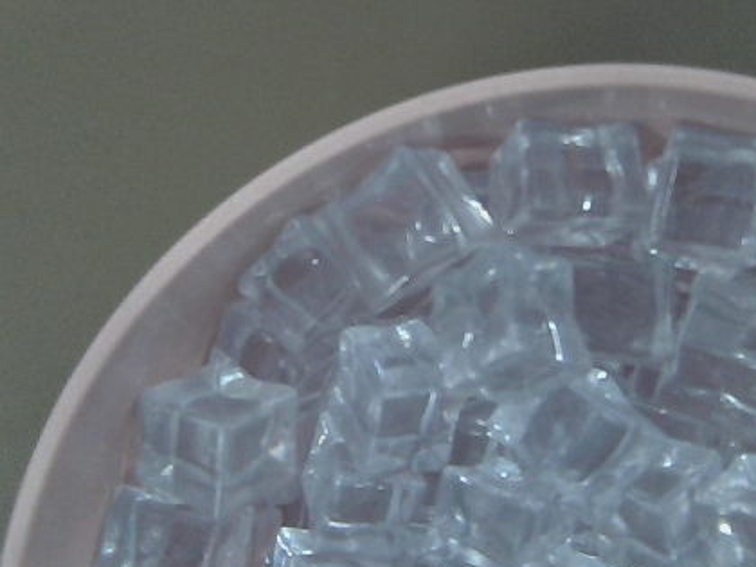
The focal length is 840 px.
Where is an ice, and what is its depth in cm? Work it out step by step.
Location: (567, 184)
Endpoints: (490, 183), (645, 183)
Apparent size = 645 - 490 = 155 px
Actual size ≈ 2.9 cm
Depth = focal length × actual size / apparent size = 840 × 2.9 / 155 = 15.7 cm
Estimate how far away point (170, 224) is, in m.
0.23
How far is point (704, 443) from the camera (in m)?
0.17
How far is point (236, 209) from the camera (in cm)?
14.4
